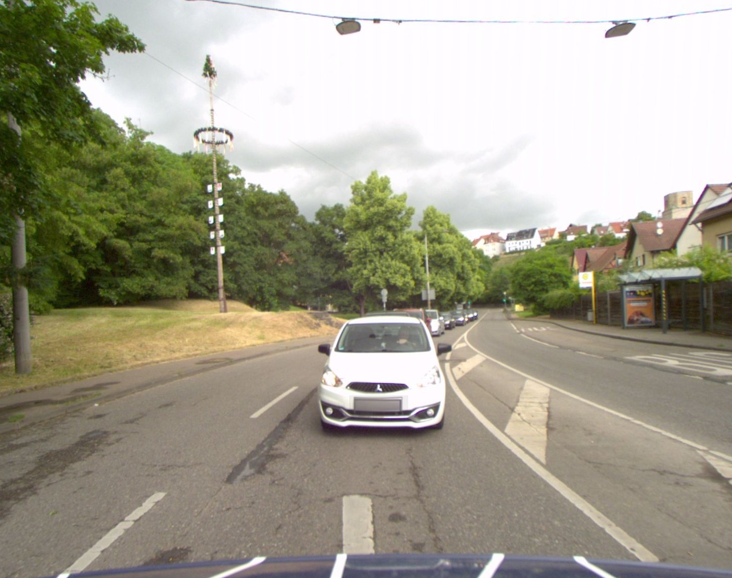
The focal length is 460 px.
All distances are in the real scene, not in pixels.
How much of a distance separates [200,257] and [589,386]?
145 feet

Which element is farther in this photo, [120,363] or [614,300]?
[614,300]

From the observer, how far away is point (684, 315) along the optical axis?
21.5 meters

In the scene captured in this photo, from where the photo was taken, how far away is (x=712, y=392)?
8.77 meters

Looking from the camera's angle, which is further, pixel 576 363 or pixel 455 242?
pixel 455 242

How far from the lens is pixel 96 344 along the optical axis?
16.1 meters

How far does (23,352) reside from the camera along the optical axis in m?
10.3

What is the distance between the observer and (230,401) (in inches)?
346

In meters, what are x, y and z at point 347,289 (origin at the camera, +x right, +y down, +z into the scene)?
(-2.89, 0.12, 66.33)

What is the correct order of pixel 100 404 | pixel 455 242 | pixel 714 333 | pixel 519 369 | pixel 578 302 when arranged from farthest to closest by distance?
pixel 455 242 → pixel 578 302 → pixel 714 333 → pixel 519 369 → pixel 100 404

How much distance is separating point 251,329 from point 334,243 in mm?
38846

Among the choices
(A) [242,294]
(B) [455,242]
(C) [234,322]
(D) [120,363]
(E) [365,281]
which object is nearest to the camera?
(D) [120,363]

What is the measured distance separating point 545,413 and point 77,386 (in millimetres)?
10099

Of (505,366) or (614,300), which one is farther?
(614,300)

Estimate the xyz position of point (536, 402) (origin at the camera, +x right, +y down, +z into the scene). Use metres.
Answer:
(2.87, 1.95, 7.93)

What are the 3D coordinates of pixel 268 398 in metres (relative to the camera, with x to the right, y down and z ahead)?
(-2.00, 2.20, 9.14)

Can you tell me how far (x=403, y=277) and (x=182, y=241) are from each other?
2171cm

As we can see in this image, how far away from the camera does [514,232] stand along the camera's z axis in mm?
38640

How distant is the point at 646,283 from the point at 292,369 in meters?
17.7

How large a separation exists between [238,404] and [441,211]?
190 ft

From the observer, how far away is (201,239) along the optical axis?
4469 centimetres

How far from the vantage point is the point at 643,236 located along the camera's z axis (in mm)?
51284

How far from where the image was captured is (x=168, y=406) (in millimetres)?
8380
